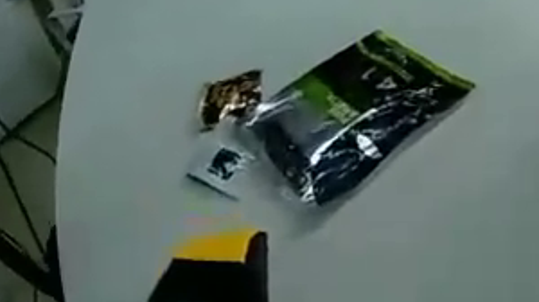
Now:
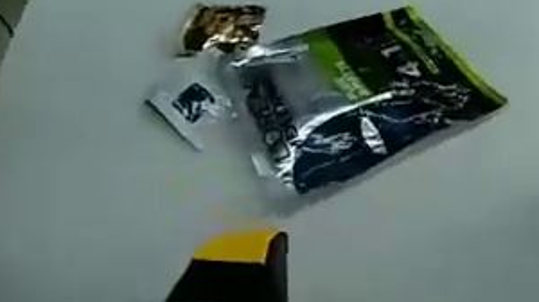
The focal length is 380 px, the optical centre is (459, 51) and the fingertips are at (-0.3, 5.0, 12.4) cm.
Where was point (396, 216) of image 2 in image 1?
[399, 205]
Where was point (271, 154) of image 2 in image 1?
[294, 184]
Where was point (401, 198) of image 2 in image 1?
[401, 193]
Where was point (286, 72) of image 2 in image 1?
[290, 117]
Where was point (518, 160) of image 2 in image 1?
[494, 132]
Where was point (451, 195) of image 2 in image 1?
[441, 175]
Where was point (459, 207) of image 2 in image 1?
[449, 184]
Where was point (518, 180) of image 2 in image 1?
[497, 149]
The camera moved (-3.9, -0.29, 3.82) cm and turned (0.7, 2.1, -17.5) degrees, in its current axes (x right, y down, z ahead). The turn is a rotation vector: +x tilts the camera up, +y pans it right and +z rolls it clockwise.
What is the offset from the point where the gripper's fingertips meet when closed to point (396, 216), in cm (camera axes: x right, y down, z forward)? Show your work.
In image 1: (399, 205)
Lens distortion: noticeable, but triangulation still works here
Corrected for the turn = (399, 205) rotated by (-0.7, -2.1, 17.5) degrees = (340, 184)
Disparity in x = 340 - 396 = -56 px
Pixels from centre = 340 - 459 = -119 px
Depth = (focal length * move right - pixels from centre * move ahead) / disparity = (380 * (-3.9) - (-119) * 3.82) / (-56) = (-1482 - (-454.58)) / (-56) = -1027.42 / (-56) = 18.3 cm
Right of the camera ~ -3.3 cm
Down from the camera ~ 8.5 cm
From the fingertips = (right, down, depth) - fingertips = (-3.3, 8.5, 18.3) - (-0.3, 5.0, 12.4) = (-3.0, 3.5, 5.9) cm
Is that point where the fingertips would close? no
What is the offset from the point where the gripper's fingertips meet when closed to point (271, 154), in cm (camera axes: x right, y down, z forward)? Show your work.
In image 1: (294, 184)
Lens distortion: too large to triangulate
Depth by eye ~ 18.0 cm
Right of the camera ~ -10.0 cm
Down from the camera ~ 5.5 cm
From the fingertips = (right, down, depth) - fingertips = (-10.0, 5.5, 18.0) - (-0.3, 5.0, 12.4) = (-9.7, 0.5, 5.6) cm
Is that point where the fingertips would close? no
